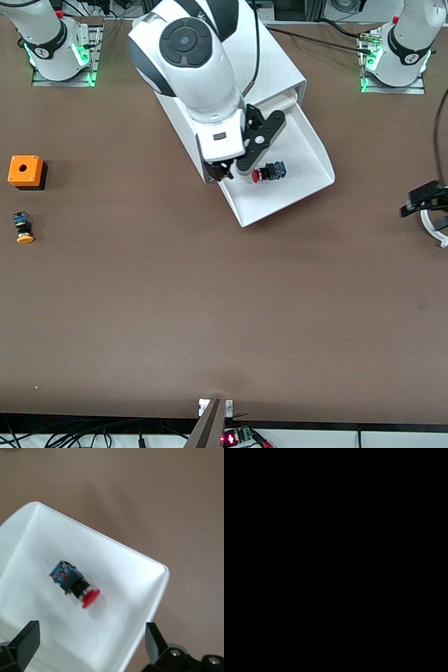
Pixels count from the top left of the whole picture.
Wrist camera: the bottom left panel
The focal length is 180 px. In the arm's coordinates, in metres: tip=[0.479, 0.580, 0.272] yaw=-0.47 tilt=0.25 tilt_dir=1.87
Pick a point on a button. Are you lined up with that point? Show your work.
Button: at (74, 583)
Going straight down, the gripper lands at: (113, 602)
Error right in the picture: about -0.057 m
Error up in the picture: about 0.032 m
Picture right, in the arm's axes = (cos(yaw), sin(yaw)) = (cos(-0.47), sin(-0.47)) = (0.892, -0.453)
Picture up, in the arm's axes = (-sin(yaw), cos(yaw)) = (0.453, 0.892)
Move = error right * picture right + error up * picture up = -0.057 * (0.892, -0.453) + 0.032 * (0.453, 0.892) = (-0.036, 0.054) m
Goal = tip + move = (0.479, 0.580) + (-0.036, 0.054) = (0.443, 0.634) m
Distance to move = sqrt((-0.036)^2 + 0.054^2) = 0.065 m
Lined up (within 0.02 m)? 0.065 >= 0.02, so no
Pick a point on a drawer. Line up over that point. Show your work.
Drawer: at (21, 569)
Going straight down, the gripper lands at: (113, 602)
Error right in the picture: about -0.169 m
Error up in the picture: about 0.057 m
Picture right, in the arm's axes = (cos(yaw), sin(yaw)) = (cos(-0.47), sin(-0.47)) = (0.892, -0.453)
Picture up, in the arm's axes = (-sin(yaw), cos(yaw)) = (0.453, 0.892)
Move = error right * picture right + error up * picture up = -0.169 * (0.892, -0.453) + 0.057 * (0.453, 0.892) = (-0.125, 0.127) m
Goal = tip + move = (0.479, 0.580) + (-0.125, 0.127) = (0.354, 0.707) m
Distance to move = sqrt((-0.125)^2 + 0.127^2) = 0.178 m
Lined up before moving (within 0.02 m)? 0.178 >= 0.02, so no
